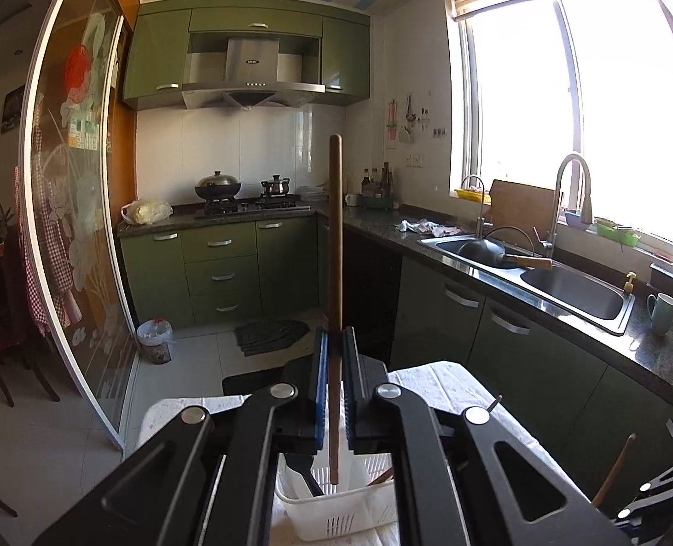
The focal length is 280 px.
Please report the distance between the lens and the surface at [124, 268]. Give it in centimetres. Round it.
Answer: 141 centimetres
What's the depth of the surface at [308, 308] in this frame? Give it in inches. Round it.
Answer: 84 inches
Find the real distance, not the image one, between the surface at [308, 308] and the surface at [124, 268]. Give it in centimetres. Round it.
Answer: 135 centimetres
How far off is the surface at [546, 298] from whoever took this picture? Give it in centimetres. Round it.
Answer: 59 centimetres
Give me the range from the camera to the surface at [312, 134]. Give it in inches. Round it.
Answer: 86 inches
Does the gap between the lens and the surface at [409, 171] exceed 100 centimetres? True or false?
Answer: true
